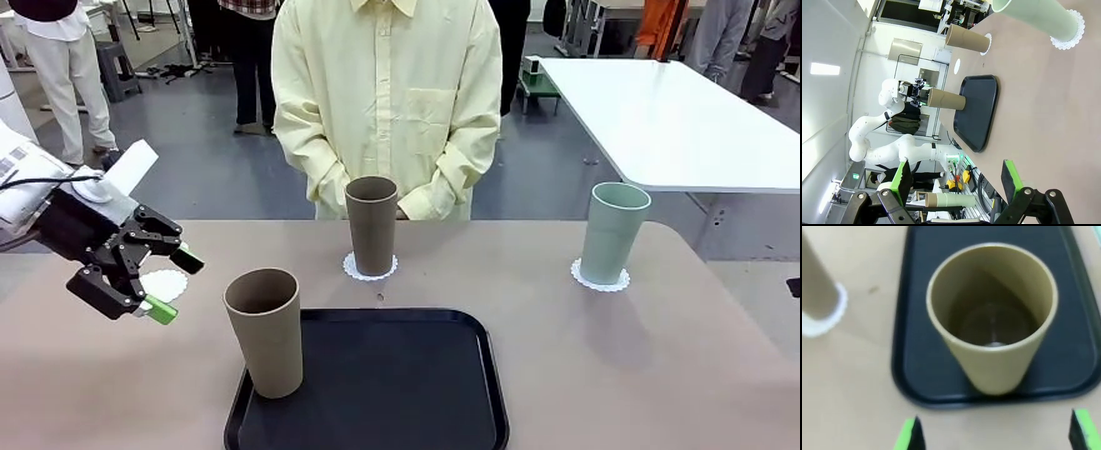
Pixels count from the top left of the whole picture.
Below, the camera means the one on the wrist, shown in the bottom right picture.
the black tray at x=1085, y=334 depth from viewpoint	30.9cm
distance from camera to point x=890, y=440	29.4cm
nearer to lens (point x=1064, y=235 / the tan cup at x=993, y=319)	The tan cup at x=993, y=319
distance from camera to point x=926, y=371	32.2cm
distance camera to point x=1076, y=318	32.0cm
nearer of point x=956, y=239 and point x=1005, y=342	Point x=1005, y=342
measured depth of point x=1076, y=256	35.2cm
